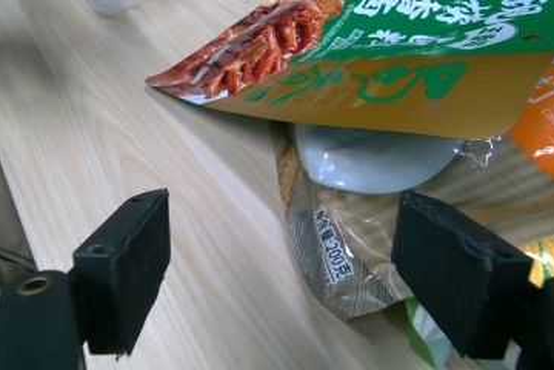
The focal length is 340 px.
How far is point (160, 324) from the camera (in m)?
0.16
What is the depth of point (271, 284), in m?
0.16
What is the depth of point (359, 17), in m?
0.21
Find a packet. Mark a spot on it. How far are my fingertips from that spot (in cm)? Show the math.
Where the fingertips would meet: at (275, 210), depth: about 11.2 cm
Packet: at (407, 65), depth: about 15.2 cm
Forward = object depth - fingertip depth = 15.2 - 11.2 = 4.0 cm
Right of the fingertips: about 6.4 cm
Down from the fingertips: about -6.3 cm
Straight-line distance = sqrt(forward^2 + right^2 + down^2) = sqrt(4.0^2 + 6.4^2 + (-6.3)^2) = 9.8 cm
